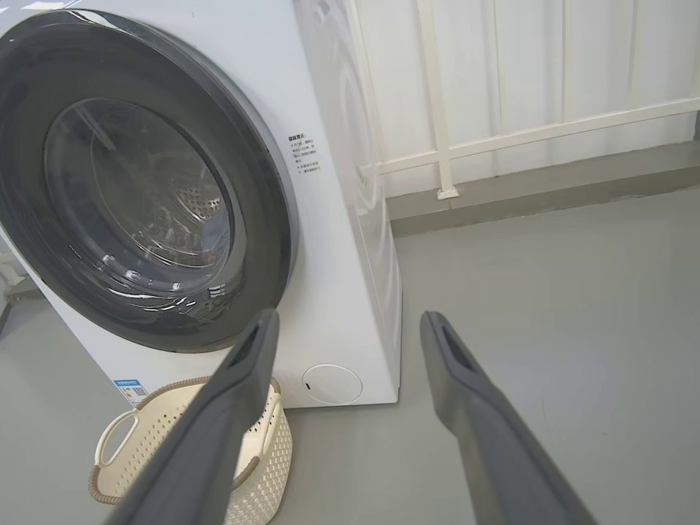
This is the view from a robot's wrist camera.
What depth would a depth sensor at the camera report for point (698, 257)?
A. 0.763 m
B. 1.545 m
C. 0.377 m
D. 0.186 m
A
What depth would a depth sensor at the camera report for point (641, 491)?
A. 0.203 m
B. 0.418 m
B
What depth would a depth sensor at the camera report for point (78, 413)?
A. 0.824 m
B. 0.468 m
A
What depth would a depth sensor at the camera report for point (515, 195)?
A. 1.135 m
B. 0.675 m
A
What depth would a depth sensor at the camera report for point (570, 365)?
A. 0.397 m
B. 0.607 m
B
What depth would a depth sensor at the camera report for point (678, 103)?
A. 3.953 m
B. 1.047 m
C. 2.034 m
B
please estimate depth for point (627, 300)
A. 2.080 m
B. 1.212 m
C. 0.706 m
D. 0.412 m
C
